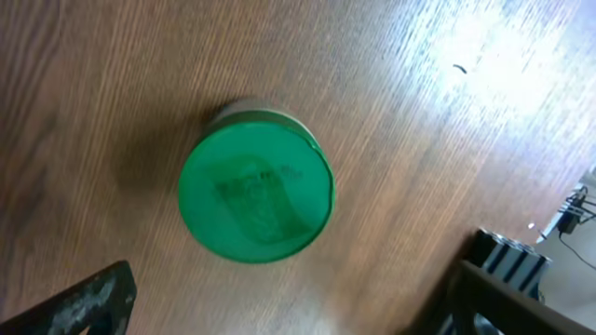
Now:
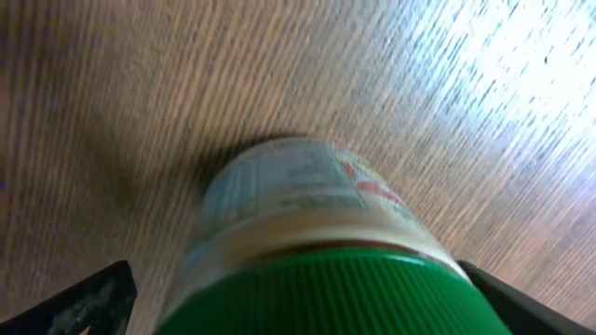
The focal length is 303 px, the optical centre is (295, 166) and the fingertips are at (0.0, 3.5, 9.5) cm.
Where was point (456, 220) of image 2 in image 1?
[351, 150]
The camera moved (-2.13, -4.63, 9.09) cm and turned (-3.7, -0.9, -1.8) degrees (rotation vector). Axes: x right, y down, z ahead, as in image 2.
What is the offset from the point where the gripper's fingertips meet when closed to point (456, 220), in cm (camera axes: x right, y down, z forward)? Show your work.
In image 1: (351, 150)
Lens distortion: small
Corrected for the turn = (351, 150) rotated by (3.7, 0.9, 1.8) degrees = (357, 132)
Disparity in x = 357 − 456 = -99 px
Pixels from centre = 357 − 295 = 62 px
Depth = (focal length × move right − pixels from centre × move ahead) ÷ disparity = (303 × (-2.13) − 62 × 9.09) ÷ (-99) = (-645.39 − 563.58) ÷ (-99) = -1208.97 ÷ (-99) = 12.2 cm
Right of the camera = (x − centre x) × depth ÷ focal length = (456 − 295) × 12.2 ÷ 303 = 6.5 cm
Down from the camera = (y − centre y) × depth ÷ focal length = (220 − 166) × 12.2 ÷ 303 = 2.2 cm
Offset = (right, down, depth) − fingertips = (6.5, 2.2, 12.2) − (0.0, 3.5, 9.5) = (6.5, -1.3, 2.7) cm
Between the fingers? no
